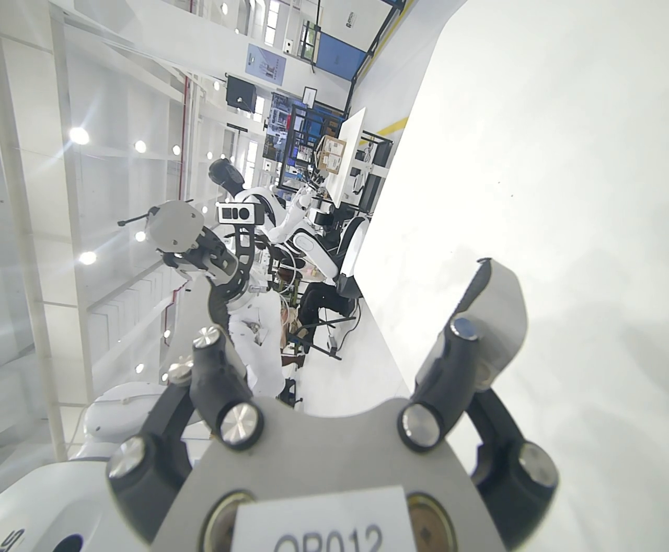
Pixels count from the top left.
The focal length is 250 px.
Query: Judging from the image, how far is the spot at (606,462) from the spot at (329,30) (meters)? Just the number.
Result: 4.92
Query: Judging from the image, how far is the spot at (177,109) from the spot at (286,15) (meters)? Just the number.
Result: 2.92
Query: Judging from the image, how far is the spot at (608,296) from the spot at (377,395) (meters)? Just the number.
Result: 1.96
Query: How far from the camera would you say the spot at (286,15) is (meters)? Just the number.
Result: 4.48
